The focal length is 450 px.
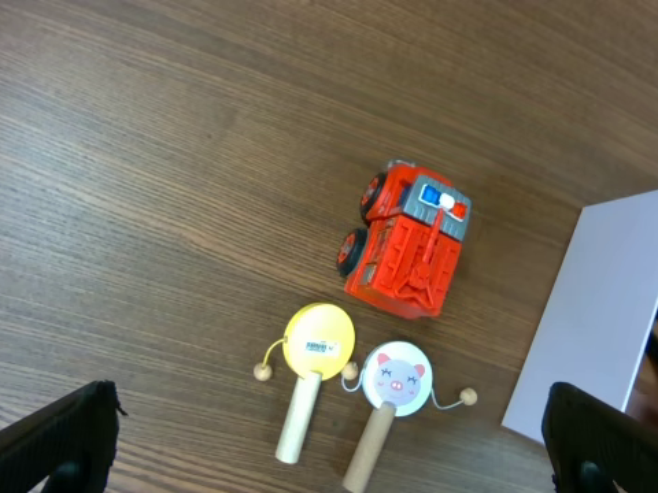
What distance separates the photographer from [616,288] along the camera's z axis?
0.935ft

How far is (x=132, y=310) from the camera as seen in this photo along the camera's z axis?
0.893ft

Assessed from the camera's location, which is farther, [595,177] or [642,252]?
[595,177]

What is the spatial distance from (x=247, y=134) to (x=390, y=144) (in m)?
0.104

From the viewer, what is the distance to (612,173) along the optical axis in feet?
1.246

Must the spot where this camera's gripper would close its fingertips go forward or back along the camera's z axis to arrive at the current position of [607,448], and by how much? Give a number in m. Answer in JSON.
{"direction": "back", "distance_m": 0.022}

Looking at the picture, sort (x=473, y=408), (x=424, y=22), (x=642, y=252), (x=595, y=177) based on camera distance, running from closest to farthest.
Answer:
(x=642, y=252)
(x=473, y=408)
(x=424, y=22)
(x=595, y=177)

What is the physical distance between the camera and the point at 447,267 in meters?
0.255

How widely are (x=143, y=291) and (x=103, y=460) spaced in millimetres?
199

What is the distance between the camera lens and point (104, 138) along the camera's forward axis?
0.280 m

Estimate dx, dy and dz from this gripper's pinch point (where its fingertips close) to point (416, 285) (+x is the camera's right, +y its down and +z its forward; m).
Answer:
(0.047, -0.013, 0.147)

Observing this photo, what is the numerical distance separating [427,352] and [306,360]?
3.72 inches

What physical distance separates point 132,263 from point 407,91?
0.758 ft

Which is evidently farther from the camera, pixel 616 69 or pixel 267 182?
pixel 616 69

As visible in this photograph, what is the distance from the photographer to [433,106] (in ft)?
1.123

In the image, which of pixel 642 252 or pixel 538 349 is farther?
pixel 538 349

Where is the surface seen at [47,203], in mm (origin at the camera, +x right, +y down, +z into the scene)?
(-169, -26, 267)

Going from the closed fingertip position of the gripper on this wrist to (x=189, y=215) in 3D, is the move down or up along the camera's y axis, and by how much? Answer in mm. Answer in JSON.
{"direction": "up", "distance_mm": 54}

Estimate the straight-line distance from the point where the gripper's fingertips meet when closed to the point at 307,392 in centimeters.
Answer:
18.9

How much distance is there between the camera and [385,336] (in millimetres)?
311

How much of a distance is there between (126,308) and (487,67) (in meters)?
0.324

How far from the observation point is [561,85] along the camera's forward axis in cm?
37.7

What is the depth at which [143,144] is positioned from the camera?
0.285 metres

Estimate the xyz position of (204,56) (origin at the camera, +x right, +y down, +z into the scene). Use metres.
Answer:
(-0.084, -0.129, 0.302)

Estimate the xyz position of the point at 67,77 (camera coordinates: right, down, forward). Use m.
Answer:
(-0.164, -0.106, 0.279)

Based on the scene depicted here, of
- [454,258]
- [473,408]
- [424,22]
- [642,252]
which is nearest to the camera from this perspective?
[454,258]

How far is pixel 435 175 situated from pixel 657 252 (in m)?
0.144
